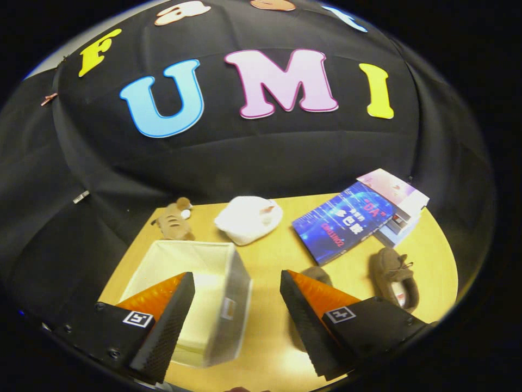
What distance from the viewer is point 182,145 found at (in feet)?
2.01

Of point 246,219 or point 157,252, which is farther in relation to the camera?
point 246,219

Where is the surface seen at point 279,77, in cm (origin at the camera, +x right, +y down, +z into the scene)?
(8.2, -46.6, 47.9)

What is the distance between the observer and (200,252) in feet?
1.09

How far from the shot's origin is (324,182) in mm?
733

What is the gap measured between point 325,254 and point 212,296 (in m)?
0.29

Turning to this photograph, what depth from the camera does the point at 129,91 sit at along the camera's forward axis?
0.44 m

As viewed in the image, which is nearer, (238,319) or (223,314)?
(223,314)

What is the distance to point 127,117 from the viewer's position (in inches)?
19.84

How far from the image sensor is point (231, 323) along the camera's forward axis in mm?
215

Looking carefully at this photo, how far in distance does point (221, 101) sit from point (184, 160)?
30.0 centimetres

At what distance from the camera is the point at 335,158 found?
675mm

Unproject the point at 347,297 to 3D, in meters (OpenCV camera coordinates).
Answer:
(0.060, 0.074, 0.089)

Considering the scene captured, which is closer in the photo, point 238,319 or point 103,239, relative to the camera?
point 238,319

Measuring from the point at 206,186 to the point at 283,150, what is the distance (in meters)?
0.36

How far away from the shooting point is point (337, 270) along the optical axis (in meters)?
0.38

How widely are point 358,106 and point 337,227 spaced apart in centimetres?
54.1
